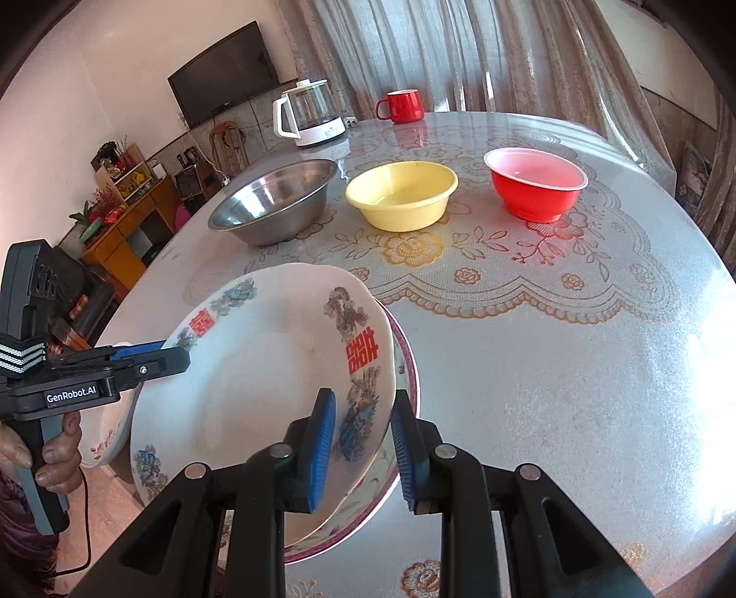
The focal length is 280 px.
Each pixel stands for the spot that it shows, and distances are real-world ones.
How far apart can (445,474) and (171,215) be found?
319.9cm

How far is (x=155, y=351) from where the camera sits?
154 mm

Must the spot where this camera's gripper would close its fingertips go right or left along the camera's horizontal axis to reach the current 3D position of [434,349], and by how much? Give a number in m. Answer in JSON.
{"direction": "right", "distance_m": 0.047}

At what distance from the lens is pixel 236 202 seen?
1.133 feet

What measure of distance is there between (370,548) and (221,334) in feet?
0.607

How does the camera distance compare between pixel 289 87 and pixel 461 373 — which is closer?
pixel 461 373

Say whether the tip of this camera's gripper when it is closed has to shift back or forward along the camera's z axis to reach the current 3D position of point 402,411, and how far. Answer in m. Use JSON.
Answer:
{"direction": "back", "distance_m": 0.030}

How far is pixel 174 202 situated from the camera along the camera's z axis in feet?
7.476

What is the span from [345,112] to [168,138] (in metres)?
1.807

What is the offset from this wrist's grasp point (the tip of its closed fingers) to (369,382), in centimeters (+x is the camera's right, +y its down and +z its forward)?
(0.3, -0.8, 0.3)

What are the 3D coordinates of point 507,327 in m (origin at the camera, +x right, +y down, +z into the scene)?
(0.101, 0.004, 0.178)

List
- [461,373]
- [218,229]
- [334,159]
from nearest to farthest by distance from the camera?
[461,373]
[218,229]
[334,159]

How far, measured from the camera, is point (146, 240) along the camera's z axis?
7.890 feet

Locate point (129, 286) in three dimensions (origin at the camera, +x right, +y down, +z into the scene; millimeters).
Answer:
(-2154, -322, 1957)

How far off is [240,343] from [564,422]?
23.3cm

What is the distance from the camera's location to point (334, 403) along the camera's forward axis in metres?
0.113

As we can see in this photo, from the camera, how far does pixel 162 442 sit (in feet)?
0.489

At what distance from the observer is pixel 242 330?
20.9 centimetres

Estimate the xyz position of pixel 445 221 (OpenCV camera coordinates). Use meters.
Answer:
(0.086, -0.104, 0.270)

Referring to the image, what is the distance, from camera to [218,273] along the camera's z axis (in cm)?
31.6

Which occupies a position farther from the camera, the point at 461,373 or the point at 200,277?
the point at 200,277

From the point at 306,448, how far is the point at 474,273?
0.191m

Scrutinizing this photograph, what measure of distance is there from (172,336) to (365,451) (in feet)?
0.607

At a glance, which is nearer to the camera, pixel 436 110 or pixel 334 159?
pixel 334 159

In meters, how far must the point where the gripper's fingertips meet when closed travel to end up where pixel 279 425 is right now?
0.068

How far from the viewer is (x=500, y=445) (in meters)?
0.133

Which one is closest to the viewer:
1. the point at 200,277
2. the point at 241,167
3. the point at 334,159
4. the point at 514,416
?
the point at 514,416
